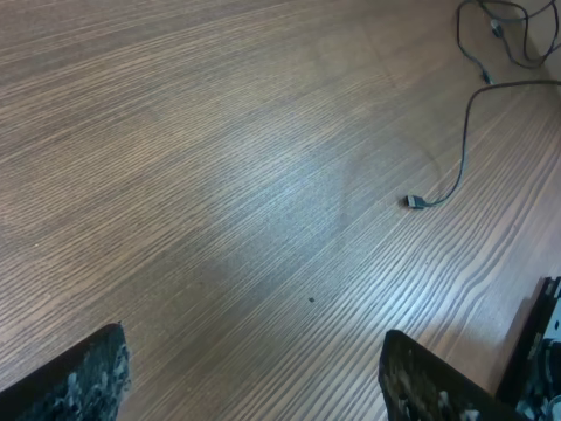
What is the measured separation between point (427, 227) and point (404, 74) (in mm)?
204

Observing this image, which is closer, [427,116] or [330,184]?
[330,184]

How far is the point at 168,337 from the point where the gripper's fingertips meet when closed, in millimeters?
193

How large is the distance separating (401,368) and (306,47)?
0.39m

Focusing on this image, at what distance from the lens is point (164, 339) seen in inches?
10.31

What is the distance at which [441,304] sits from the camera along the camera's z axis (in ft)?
1.42

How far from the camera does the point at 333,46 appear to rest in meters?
0.44

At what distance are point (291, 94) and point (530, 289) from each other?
17.27 inches

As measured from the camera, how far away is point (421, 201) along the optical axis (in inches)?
17.98

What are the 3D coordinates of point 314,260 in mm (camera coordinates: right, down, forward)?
(31, 46, 352)

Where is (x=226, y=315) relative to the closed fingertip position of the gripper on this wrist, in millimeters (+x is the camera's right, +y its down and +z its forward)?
(-36, 47, 197)

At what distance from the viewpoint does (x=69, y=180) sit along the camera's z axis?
0.25 metres

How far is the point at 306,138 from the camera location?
38.1cm

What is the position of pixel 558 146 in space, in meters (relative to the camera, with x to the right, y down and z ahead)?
(0.508, -0.117, 0.719)

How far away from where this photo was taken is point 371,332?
36.8 centimetres

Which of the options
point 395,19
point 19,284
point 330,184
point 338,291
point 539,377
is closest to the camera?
point 19,284

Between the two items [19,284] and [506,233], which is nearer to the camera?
[19,284]

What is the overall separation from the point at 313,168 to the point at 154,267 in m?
0.18

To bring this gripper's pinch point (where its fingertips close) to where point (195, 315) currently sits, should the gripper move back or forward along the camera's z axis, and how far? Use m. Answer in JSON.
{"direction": "forward", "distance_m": 0.184}

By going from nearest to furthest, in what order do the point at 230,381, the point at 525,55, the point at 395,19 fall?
1. the point at 230,381
2. the point at 395,19
3. the point at 525,55

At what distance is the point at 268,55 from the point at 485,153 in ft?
1.22

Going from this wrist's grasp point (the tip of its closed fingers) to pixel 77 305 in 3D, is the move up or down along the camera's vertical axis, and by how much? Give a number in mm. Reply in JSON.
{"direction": "down", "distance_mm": 28}

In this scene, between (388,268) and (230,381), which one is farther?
(388,268)

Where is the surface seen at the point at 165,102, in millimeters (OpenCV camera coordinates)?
(-94, -89, 305)

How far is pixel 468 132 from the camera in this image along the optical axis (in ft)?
1.82

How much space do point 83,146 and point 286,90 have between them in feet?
0.67

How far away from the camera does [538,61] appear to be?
76.7 cm
